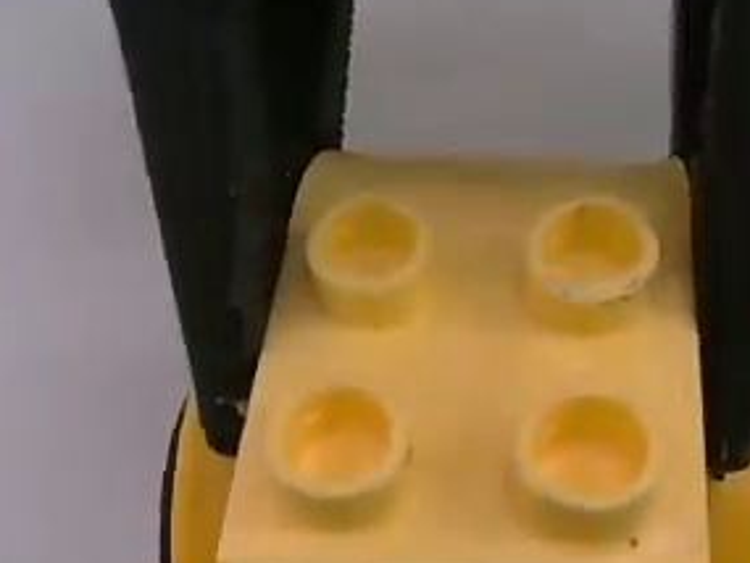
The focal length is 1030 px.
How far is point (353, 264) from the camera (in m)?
0.085
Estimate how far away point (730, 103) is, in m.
0.073
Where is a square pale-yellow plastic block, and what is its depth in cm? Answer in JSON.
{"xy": [467, 488], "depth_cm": 7.4}
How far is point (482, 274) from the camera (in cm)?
8.4
